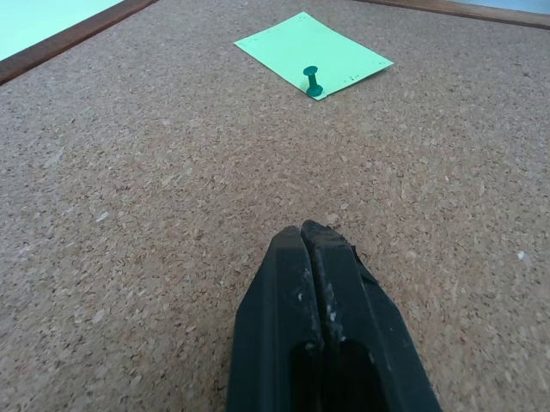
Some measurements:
**Question:** How far into the scene is point 530,266, counting from the camera (cm)? Tell me briefly.
**Answer:** 10.0 cm from the camera.

**Question:** What's the distance from my viewpoint to point 239,242 (cm)? Tell me briefly.
**Answer:** Close to 10.7 cm.

**Question:** Work out whether point 207,129 or point 480,343 is the more distant one. Tell me briefly.
**Answer:** The more distant is point 207,129.

**Question:** Find the distance between point 267,99 and the camera. (in cm) Tell me briefly.
**Answer:** Looks like 15.8 cm.

**Question:** Is the green pushpin at 312,81 more distant from the camera than 7.7 cm?
**Answer:** yep

**Question:** please estimate depth for point 131,396
(in cm) Tell me briefly.
**Answer:** Point 131,396 sits about 7.9 cm away.

**Question:** Can you tell how far point 68,244 is from the camera (cm)? Tell me briefly.
**Answer:** About 10.7 cm.

